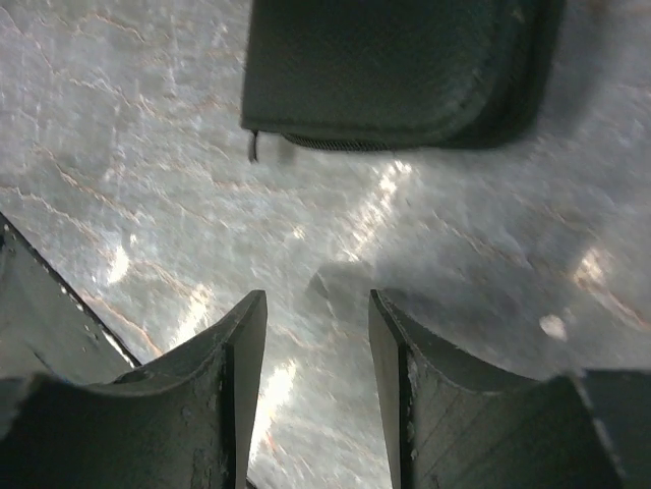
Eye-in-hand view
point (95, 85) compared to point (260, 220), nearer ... point (260, 220)
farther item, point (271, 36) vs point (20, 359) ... point (20, 359)
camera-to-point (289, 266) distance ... 17.0 centimetres
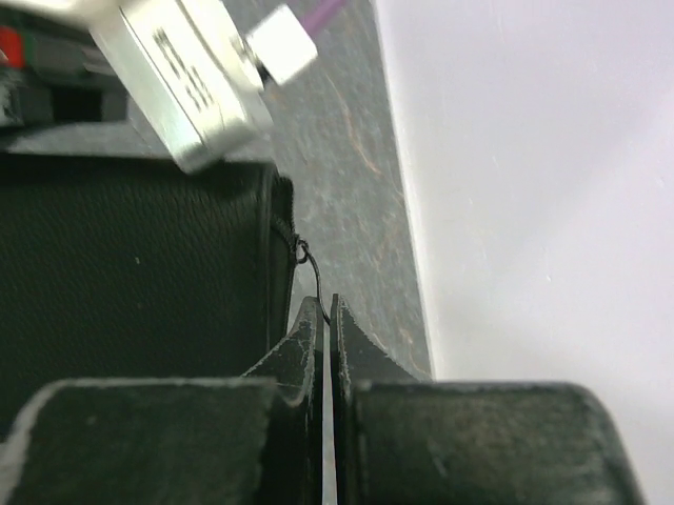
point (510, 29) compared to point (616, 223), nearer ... point (616, 223)
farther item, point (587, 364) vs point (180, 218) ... point (587, 364)
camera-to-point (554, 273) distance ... 57.3 centimetres
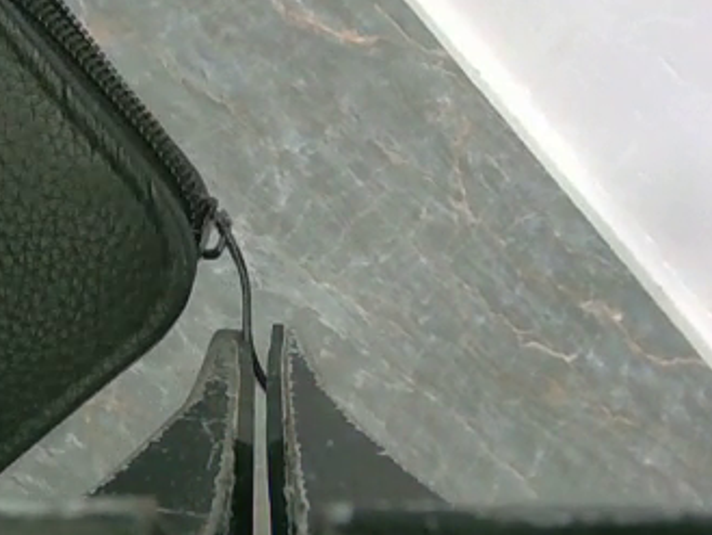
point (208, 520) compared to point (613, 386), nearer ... point (208, 520)
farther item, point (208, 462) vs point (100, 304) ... point (100, 304)
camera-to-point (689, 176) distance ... 63.2 centimetres
